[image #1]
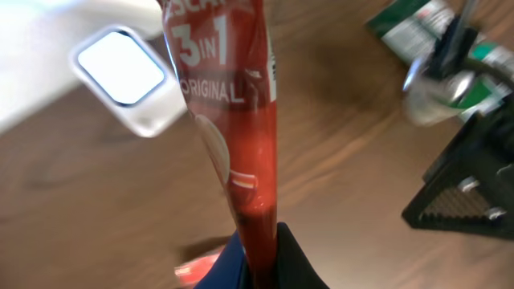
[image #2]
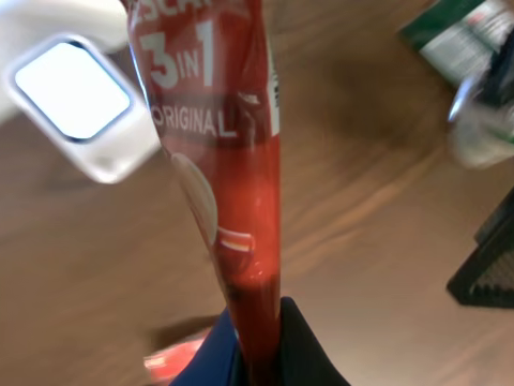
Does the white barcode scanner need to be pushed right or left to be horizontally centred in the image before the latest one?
Right
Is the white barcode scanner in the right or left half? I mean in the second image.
Left
